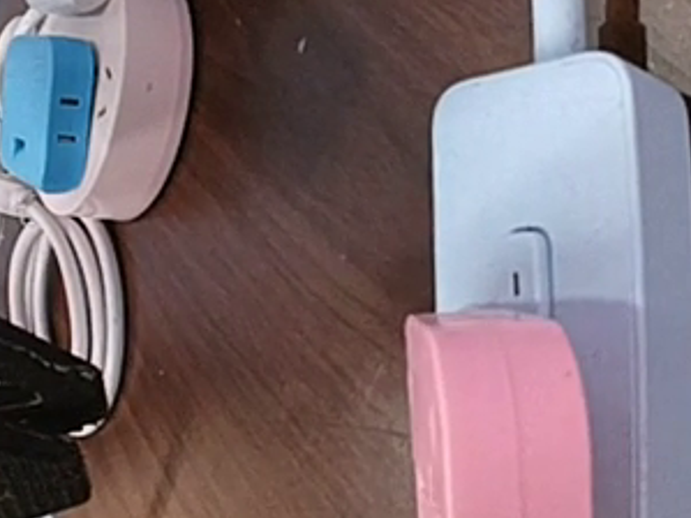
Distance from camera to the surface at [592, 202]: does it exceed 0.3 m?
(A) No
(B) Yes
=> (A) No
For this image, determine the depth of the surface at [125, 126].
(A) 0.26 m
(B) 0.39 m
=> (A) 0.26 m
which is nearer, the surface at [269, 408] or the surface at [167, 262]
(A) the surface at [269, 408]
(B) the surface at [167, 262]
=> (A) the surface at [269, 408]
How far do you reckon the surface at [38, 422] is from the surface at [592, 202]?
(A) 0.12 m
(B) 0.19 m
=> (A) 0.12 m
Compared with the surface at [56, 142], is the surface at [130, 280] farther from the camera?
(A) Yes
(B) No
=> (A) Yes
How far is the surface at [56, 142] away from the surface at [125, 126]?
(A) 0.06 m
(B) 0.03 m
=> (B) 0.03 m
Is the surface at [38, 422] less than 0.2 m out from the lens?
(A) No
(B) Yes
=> (B) Yes
